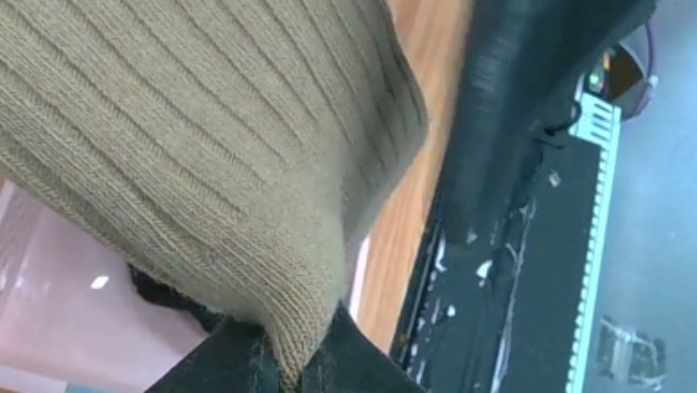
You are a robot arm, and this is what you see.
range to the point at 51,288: 0.479 m
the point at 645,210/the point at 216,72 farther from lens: the point at 645,210
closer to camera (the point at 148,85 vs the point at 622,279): the point at 148,85
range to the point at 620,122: 0.692 m
